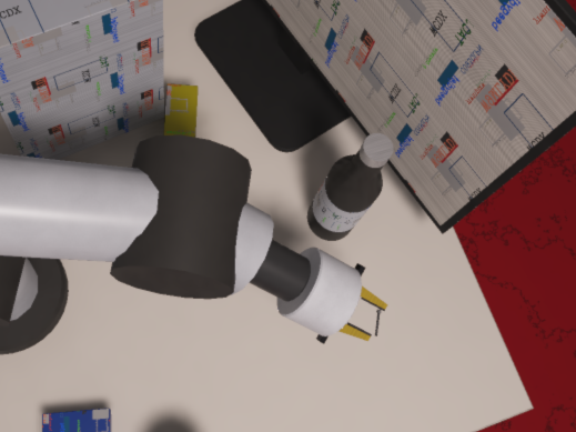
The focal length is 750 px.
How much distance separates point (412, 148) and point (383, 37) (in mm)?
136

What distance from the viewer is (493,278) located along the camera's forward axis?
180.9 centimetres

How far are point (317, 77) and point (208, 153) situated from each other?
402 mm

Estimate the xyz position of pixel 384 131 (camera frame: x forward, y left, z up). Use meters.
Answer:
(0.872, -0.111, 0.097)

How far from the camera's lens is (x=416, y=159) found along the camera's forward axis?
2.772ft

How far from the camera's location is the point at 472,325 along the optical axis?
37.06 inches

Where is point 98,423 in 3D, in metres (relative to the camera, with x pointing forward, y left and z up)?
(0.814, 0.205, -0.224)

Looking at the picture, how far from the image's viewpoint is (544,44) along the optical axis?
1.910ft

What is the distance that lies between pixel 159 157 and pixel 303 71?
0.404m

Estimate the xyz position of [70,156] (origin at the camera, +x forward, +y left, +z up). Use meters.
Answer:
(0.929, 0.271, 0.075)

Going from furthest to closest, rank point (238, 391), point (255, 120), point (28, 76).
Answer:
point (255, 120) > point (238, 391) > point (28, 76)

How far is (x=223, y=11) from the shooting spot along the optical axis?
101.3 centimetres

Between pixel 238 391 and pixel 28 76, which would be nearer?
pixel 28 76

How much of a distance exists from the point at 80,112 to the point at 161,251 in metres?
0.304

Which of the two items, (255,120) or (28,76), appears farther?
(255,120)

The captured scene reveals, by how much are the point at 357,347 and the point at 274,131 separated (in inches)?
11.42

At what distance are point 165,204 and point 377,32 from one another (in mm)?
300

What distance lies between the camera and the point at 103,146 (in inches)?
37.00

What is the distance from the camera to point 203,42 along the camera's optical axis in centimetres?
99.4

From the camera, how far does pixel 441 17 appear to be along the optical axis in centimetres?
66.9

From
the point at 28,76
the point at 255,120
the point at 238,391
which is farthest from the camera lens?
the point at 255,120

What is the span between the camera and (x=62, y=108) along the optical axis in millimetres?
811
